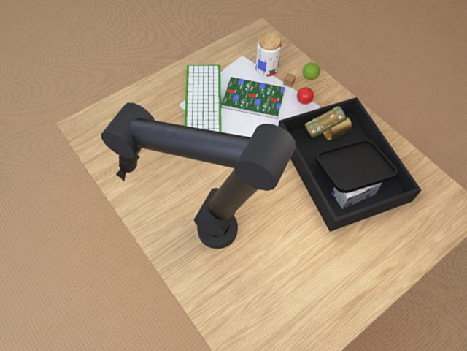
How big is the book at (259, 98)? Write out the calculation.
Actual span ≈ 20.7 cm
Edges: (226, 92), (281, 103)
Span in pixels = √((281 − 226)² + (103 − 92)²) = 56 px
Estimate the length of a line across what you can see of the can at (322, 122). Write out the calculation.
Actual span ≈ 13.2 cm
Edges: (307, 131), (343, 112)
Span in pixels = √((343 − 307)² + (131 − 112)²) = 41 px
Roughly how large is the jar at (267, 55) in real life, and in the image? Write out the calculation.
Actual span ≈ 16.0 cm
Edges: (265, 76), (271, 32)
Span in pixels = √((271 − 265)² + (76 − 32)²) = 44 px
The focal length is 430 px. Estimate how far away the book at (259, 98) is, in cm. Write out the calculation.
Depth = focal length × actual span / span in pixels = 430 × 20.7 / 56 = 158.9 cm
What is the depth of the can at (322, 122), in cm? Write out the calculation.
Depth = focal length × actual span / span in pixels = 430 × 13.2 / 41 = 138.4 cm
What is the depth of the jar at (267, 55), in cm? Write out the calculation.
Depth = focal length × actual span / span in pixels = 430 × 16.0 / 44 = 156.4 cm
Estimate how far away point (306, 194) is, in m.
1.39
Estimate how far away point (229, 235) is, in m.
1.27
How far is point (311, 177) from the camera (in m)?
1.33
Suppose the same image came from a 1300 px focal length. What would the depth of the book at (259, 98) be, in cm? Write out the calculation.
Depth = focal length × actual span / span in pixels = 1300 × 20.7 / 56 = 480.5 cm
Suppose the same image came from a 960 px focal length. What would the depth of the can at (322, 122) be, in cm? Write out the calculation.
Depth = focal length × actual span / span in pixels = 960 × 13.2 / 41 = 309.1 cm
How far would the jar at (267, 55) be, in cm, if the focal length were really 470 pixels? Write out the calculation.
Depth = focal length × actual span / span in pixels = 470 × 16.0 / 44 = 170.9 cm
